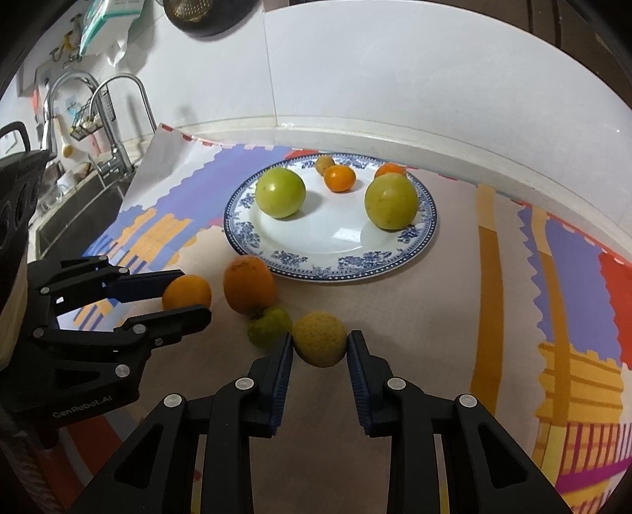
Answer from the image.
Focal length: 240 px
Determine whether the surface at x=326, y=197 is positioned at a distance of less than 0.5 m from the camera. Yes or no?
Yes
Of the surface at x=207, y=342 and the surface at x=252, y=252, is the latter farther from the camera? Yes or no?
Yes
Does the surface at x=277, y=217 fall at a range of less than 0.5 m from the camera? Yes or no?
Yes
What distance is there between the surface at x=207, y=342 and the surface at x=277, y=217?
Approximately 0.132 m
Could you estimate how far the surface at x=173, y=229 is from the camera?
Approximately 0.251 m
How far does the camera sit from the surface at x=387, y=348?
Approximately 0.151 m
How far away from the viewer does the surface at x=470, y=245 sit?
Approximately 0.205 m
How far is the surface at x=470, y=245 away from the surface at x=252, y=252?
Approximately 0.204 m
